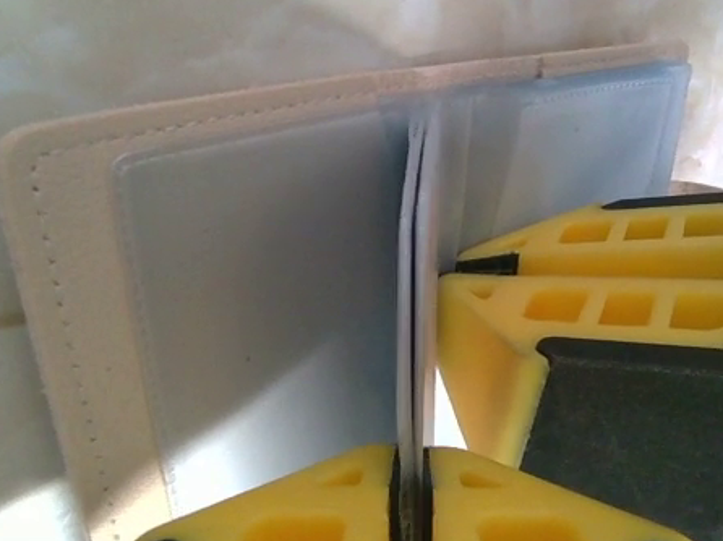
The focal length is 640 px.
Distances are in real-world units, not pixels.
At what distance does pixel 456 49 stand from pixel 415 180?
1.19 inches

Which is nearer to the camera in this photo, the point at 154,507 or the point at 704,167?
the point at 154,507

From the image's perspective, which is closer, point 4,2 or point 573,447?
point 4,2

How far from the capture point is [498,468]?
8.1cm

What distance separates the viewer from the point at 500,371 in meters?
0.10

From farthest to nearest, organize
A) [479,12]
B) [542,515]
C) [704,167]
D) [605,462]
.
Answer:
1. [704,167]
2. [479,12]
3. [605,462]
4. [542,515]

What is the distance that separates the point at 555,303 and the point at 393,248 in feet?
0.10

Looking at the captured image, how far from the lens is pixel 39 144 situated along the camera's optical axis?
0.08 meters

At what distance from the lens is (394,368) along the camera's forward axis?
129 mm

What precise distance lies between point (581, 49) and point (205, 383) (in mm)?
111

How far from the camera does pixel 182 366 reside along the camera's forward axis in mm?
98

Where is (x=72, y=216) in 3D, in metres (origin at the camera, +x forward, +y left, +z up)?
(0.083, 0.036, 0.007)

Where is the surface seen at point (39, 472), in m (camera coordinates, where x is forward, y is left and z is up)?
(0.092, 0.044, -0.028)

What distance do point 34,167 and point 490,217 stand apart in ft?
0.28

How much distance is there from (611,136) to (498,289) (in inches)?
2.47

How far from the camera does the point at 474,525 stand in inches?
2.67

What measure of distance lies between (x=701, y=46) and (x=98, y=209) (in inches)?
7.05

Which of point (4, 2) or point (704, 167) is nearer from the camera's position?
point (4, 2)

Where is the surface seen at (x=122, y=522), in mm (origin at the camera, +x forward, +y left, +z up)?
(101, 36, -38)

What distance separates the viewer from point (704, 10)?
0.583 ft

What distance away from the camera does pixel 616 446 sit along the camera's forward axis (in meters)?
0.09

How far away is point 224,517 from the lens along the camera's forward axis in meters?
0.07

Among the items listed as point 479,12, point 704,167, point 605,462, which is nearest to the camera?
point 605,462
